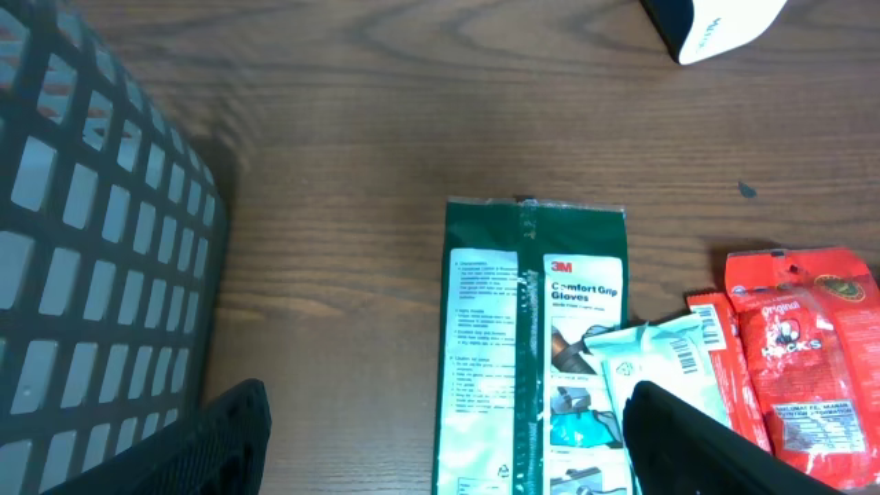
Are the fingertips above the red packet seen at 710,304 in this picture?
No.
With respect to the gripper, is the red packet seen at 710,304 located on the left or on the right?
The red packet seen at 710,304? right.
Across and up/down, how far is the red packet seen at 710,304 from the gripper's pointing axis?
It's 7.6 in right and 4.2 in down in the gripper's frame.
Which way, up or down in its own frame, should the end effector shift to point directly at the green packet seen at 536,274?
Move the gripper down.
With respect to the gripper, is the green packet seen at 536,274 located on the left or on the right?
The green packet seen at 536,274? right.
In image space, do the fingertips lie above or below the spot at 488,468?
In the photo, the fingertips are above the spot at 488,468.
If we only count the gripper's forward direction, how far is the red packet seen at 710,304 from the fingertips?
The red packet seen at 710,304: 7.9 in.
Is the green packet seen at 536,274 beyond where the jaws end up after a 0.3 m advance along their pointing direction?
No
